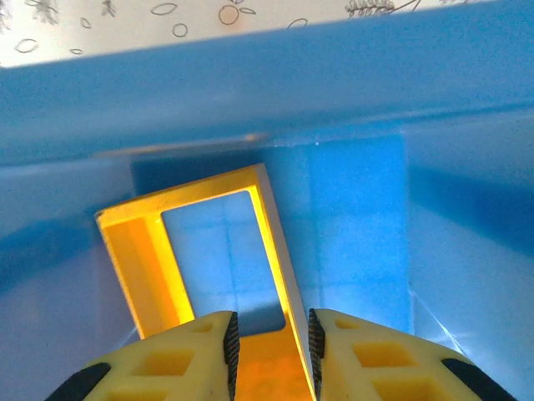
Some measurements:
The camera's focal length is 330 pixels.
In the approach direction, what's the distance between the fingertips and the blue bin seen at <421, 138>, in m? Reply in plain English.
Along the gripper's pointing direction, the blue bin seen at <421, 138> lies ahead of the fingertips by 0.056 meters.
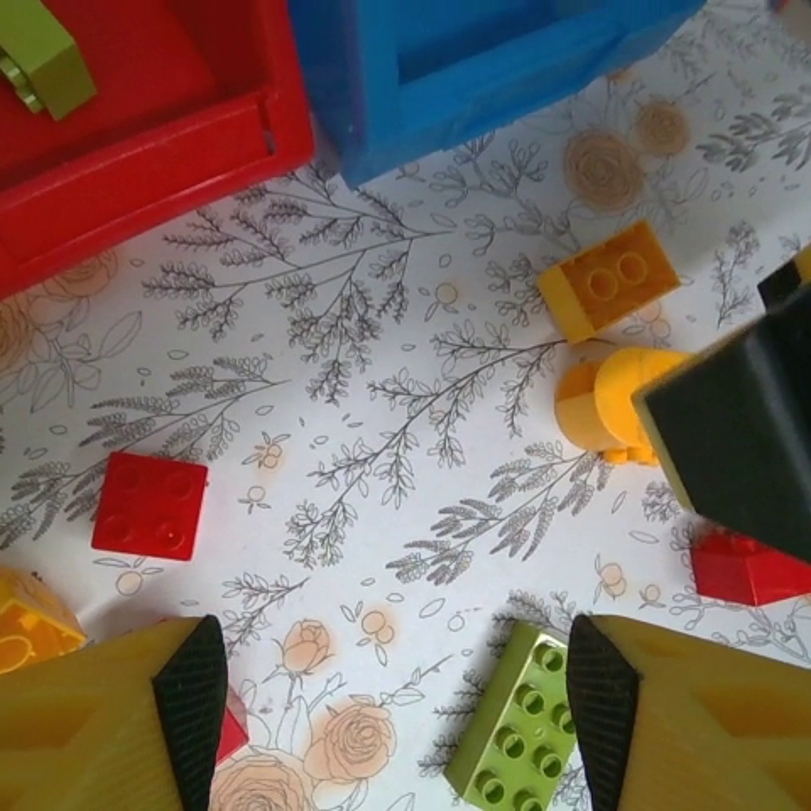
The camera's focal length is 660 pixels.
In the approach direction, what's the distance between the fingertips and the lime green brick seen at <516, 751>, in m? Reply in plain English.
Along the gripper's pointing direction, the lime green brick seen at <516, 751> lies ahead of the fingertips by 0.084 meters.
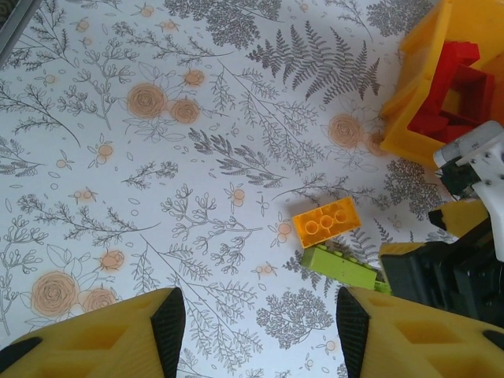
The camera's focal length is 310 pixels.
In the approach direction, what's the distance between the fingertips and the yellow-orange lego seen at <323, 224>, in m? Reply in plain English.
Along the gripper's pointing direction, the yellow-orange lego seen at <323, 224> lies ahead of the fingertips by 0.186 meters.
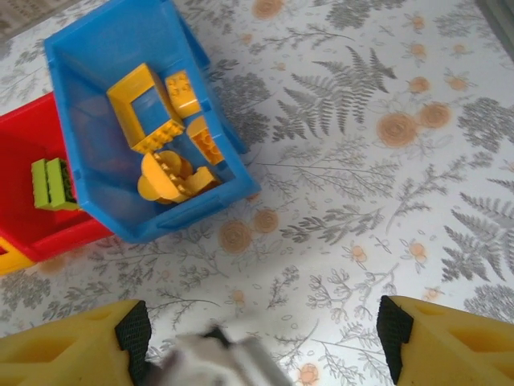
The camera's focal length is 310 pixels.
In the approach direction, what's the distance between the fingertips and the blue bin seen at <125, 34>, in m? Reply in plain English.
Along the gripper's pointing direction, the blue bin seen at <125, 34> lies ahead of the fingertips by 0.338 meters.
